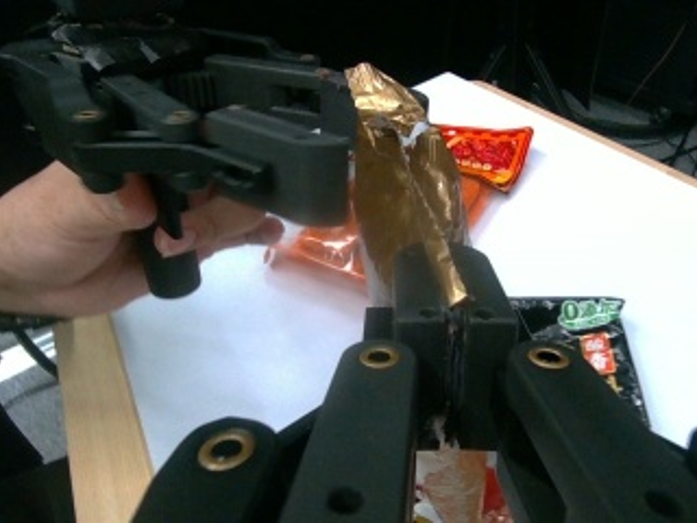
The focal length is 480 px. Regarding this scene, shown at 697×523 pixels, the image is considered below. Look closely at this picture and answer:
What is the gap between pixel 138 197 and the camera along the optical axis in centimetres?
17.5

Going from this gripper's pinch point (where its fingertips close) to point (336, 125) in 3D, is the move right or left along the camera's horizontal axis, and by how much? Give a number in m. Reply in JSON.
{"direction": "left", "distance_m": 0.022}

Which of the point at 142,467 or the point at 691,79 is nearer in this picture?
the point at 142,467

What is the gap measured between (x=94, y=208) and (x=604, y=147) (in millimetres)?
474

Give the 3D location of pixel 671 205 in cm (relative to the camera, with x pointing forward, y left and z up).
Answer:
(39.7, -28.9, 5.0)

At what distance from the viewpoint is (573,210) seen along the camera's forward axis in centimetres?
41.7

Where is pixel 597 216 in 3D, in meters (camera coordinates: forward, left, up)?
(0.405, -0.223, 0.040)

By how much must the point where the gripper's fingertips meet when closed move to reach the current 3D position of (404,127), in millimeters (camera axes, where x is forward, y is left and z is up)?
(9, 4, 41)

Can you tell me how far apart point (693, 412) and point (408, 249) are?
280mm

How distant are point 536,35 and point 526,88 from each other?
0.163m

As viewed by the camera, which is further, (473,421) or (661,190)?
(661,190)

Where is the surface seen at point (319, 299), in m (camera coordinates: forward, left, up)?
(0.401, 0.024, -0.032)

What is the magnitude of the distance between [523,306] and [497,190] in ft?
0.536

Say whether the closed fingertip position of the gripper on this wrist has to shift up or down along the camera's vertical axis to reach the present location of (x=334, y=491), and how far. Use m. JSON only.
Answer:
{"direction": "down", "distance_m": 0.017}

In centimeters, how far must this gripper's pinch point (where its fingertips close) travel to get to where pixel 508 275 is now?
29.0

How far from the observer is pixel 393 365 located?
7.0 cm

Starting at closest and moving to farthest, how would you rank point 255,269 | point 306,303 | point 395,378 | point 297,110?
point 395,378, point 297,110, point 306,303, point 255,269

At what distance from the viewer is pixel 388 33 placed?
51.86 inches

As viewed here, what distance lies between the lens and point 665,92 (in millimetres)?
1355

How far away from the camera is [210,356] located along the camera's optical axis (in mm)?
382

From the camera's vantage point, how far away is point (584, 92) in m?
1.481

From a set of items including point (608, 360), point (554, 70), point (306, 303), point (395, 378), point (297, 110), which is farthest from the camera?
point (554, 70)

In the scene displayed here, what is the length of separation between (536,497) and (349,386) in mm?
32

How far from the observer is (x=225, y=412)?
13.50 inches

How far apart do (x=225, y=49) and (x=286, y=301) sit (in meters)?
0.241

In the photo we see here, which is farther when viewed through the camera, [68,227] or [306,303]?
[306,303]

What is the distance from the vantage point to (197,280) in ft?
0.821
